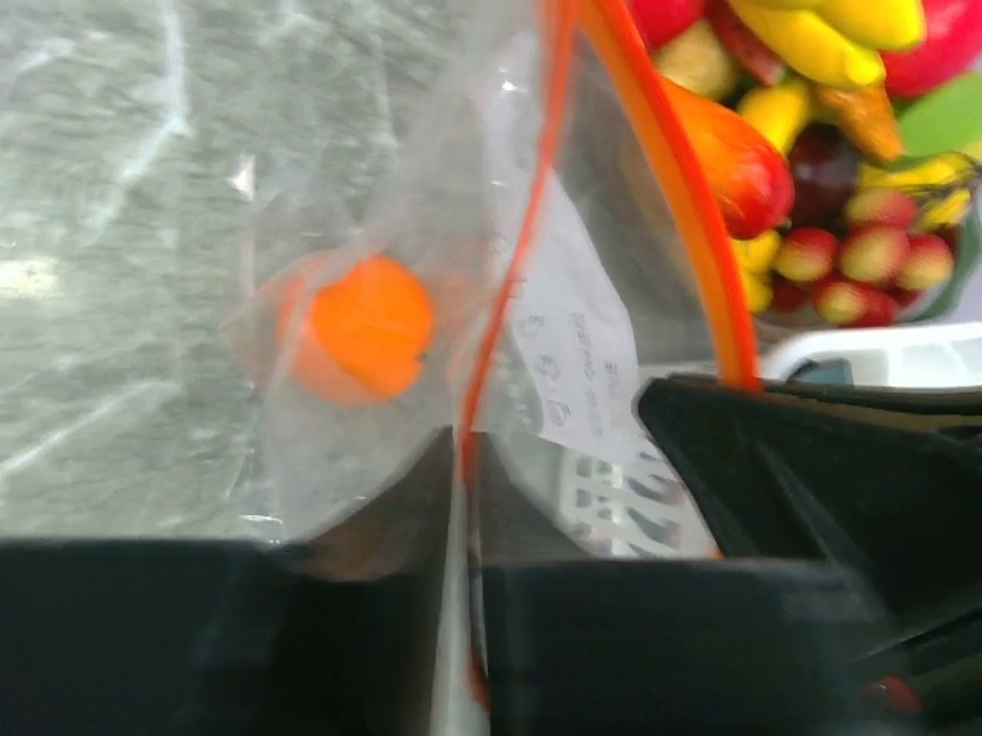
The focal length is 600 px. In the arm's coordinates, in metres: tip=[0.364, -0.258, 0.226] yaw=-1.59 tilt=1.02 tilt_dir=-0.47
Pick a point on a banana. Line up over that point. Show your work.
Banana: at (878, 23)
Where the gripper would land: (253, 399)
Gap right in the image ~ 0.254 m
Gap up in the image ~ 0.198 m
Image right, in the arm's axes = (cos(yaw), sin(yaw)) = (cos(-1.59), sin(-1.59)) = (-0.019, -1.000)
Image up, in the arm's axes = (-sin(yaw), cos(yaw)) = (1.000, -0.019)
Move = gap right * image right + gap up * image up = 0.254 * (-0.019, -1.000) + 0.198 * (1.000, -0.019) = (0.193, -0.258) m
Goal = tip + move = (0.364, -0.258) + (0.193, -0.258) = (0.557, -0.516) m
Length of the move = sqrt(0.193**2 + (-0.258)**2) = 0.322 m
Lined up to begin with (within 0.02 m)? 0.322 >= 0.02, so no
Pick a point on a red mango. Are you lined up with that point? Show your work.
Red mango: at (748, 172)
Where the gripper would land: (253, 399)
Gap right in the image ~ 0.220 m
Gap up in the image ~ 0.127 m
Image right, in the arm's axes = (cos(yaw), sin(yaw)) = (cos(-1.59), sin(-1.59)) = (-0.019, -1.000)
Image up, in the arm's axes = (-sin(yaw), cos(yaw)) = (1.000, -0.019)
Move = gap right * image right + gap up * image up = 0.220 * (-0.019, -1.000) + 0.127 * (1.000, -0.019) = (0.123, -0.222) m
Goal = tip + move = (0.364, -0.258) + (0.123, -0.222) = (0.487, -0.480) m
Length of the move = sqrt(0.123**2 + (-0.222)**2) = 0.254 m
Lined up (within 0.02 m)? 0.254 >= 0.02, so no
